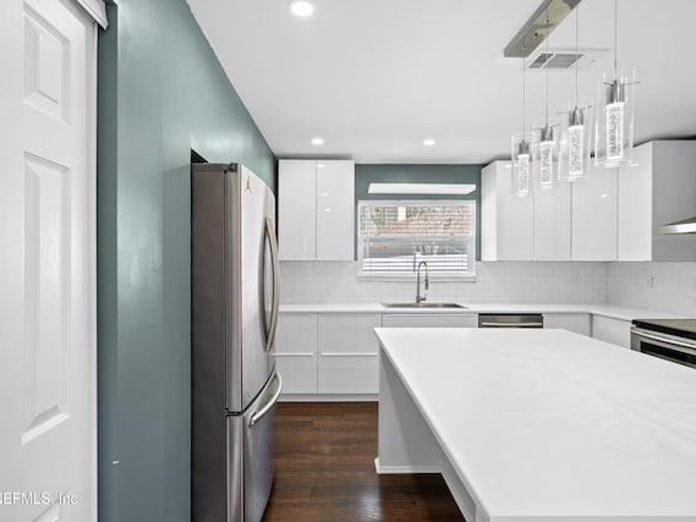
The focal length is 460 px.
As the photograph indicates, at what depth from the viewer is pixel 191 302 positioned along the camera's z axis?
2.03 metres

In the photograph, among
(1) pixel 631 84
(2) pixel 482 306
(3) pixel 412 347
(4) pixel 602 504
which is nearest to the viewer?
(4) pixel 602 504

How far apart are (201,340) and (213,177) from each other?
2.39 feet

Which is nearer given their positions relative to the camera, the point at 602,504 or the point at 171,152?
the point at 602,504

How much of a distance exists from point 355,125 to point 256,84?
1.03 metres

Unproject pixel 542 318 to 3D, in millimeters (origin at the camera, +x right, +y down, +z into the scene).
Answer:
(1864, 552, 4485)

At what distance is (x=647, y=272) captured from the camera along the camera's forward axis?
177 inches

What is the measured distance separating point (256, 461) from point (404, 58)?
219 cm

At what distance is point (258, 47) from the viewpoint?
229 centimetres

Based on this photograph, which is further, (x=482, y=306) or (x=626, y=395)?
(x=482, y=306)

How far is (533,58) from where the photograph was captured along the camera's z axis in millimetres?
2385

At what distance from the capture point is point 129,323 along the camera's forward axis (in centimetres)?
138

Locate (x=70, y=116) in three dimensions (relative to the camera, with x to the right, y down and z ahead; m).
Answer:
(-0.71, -0.37, 1.16)

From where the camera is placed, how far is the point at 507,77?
2681mm

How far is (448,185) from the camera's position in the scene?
4.64 m

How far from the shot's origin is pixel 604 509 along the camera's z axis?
888 mm

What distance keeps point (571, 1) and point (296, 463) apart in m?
2.95

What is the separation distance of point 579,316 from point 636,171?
1395mm

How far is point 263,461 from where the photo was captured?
2428 mm

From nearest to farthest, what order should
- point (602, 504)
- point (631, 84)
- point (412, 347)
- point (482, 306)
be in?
point (602, 504) < point (631, 84) < point (412, 347) < point (482, 306)

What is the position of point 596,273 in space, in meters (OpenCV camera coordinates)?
(2.69, 0.13, 5.09)

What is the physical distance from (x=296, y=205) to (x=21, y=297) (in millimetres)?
3673

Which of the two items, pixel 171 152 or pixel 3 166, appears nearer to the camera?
pixel 3 166
